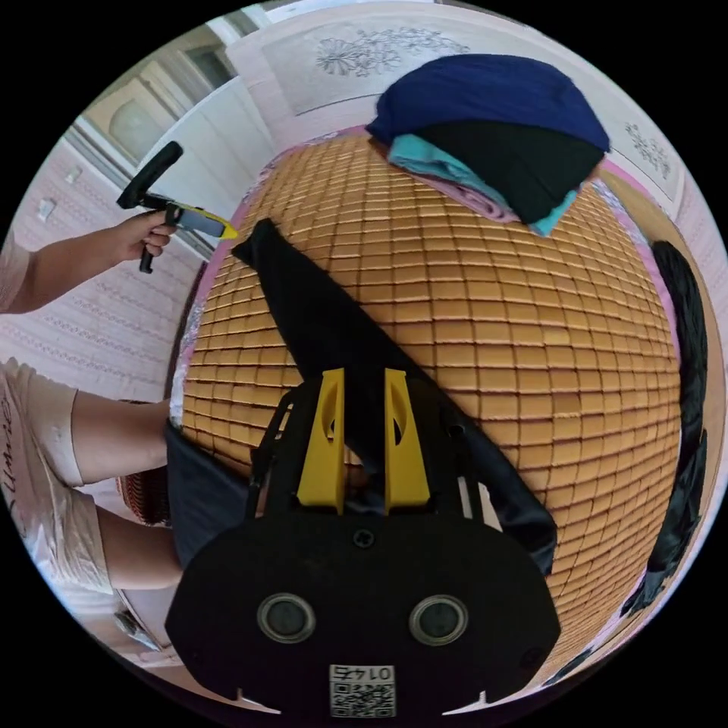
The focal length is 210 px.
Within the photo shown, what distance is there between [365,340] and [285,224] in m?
0.292

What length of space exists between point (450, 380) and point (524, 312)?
12.3cm

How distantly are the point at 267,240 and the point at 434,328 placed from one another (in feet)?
1.035

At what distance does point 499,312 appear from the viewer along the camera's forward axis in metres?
0.202

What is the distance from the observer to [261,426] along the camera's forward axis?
24.4 centimetres

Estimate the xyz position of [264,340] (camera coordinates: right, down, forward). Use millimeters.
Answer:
(-130, -44, 270)

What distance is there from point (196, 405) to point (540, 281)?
524 millimetres

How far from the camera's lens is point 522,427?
6.86 inches

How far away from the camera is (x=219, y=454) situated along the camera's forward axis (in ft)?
0.846

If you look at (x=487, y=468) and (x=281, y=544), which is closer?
(x=281, y=544)

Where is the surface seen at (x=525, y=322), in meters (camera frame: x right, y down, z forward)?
(0.185, -0.055, 0.192)

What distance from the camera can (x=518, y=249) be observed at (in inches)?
8.20

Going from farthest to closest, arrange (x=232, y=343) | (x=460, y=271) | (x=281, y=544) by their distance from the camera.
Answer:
(x=232, y=343) > (x=460, y=271) > (x=281, y=544)

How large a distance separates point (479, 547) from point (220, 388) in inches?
13.20

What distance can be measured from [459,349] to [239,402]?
281mm

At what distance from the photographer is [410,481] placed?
0.208ft

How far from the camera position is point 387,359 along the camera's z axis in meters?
0.214

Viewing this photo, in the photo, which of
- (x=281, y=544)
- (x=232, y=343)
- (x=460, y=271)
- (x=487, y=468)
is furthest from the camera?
(x=232, y=343)

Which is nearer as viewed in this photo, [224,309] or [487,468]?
[487,468]

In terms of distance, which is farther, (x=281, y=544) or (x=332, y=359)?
(x=332, y=359)

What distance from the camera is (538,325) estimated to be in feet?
0.614

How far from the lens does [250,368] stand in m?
0.266

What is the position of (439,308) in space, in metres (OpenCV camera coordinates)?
(0.088, -0.071, 0.220)
